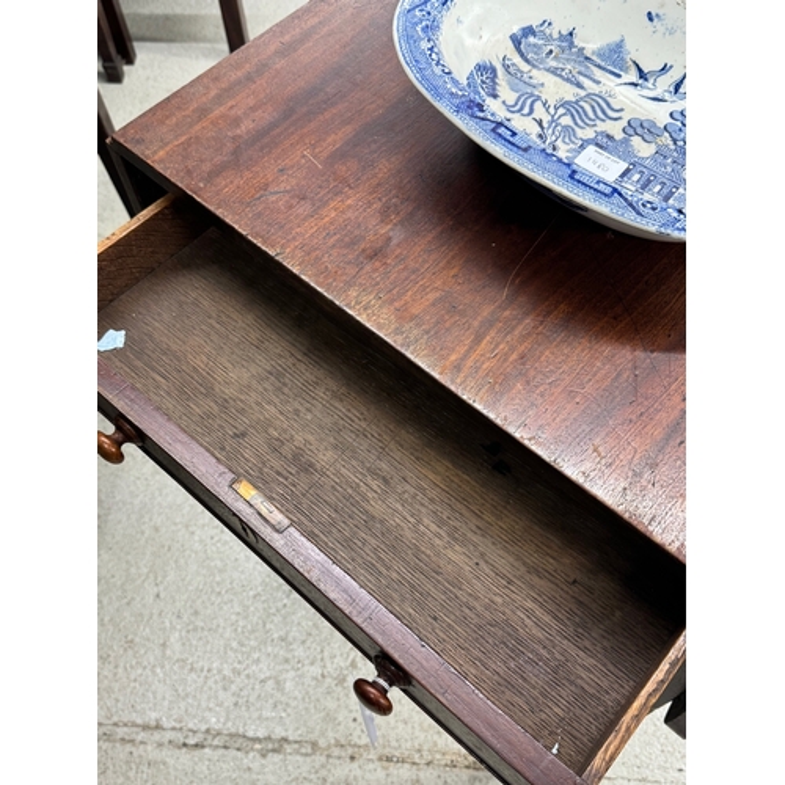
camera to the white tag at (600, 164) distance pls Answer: 100.7 cm
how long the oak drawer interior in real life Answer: 51.0 cm
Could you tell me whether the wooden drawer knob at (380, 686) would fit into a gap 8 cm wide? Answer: yes
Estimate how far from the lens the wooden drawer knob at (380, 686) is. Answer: 83.9 cm
